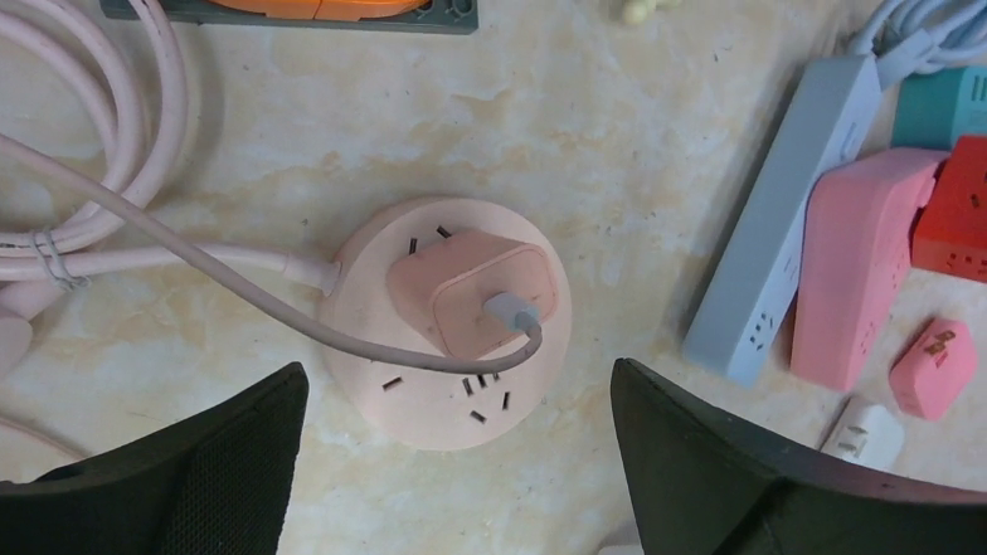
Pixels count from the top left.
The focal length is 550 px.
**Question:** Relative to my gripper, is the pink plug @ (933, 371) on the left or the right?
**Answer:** right

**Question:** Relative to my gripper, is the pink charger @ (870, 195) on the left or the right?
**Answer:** right

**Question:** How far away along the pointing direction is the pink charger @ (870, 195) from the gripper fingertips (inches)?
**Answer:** approx. 4.4 in

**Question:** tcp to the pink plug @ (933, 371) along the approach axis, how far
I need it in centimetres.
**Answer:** approx. 12.4 cm

